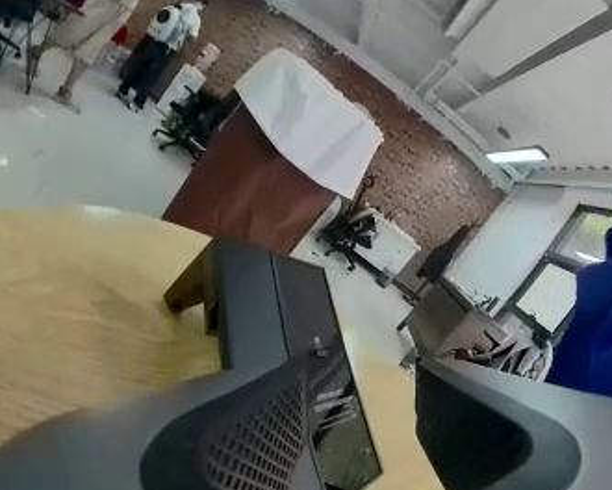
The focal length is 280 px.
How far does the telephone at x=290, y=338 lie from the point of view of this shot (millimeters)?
around 194 mm
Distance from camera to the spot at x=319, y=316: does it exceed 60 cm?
no
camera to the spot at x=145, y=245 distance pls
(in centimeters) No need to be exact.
around 29 cm
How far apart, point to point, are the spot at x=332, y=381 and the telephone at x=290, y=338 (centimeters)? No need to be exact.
around 5 cm
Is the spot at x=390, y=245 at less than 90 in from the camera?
no
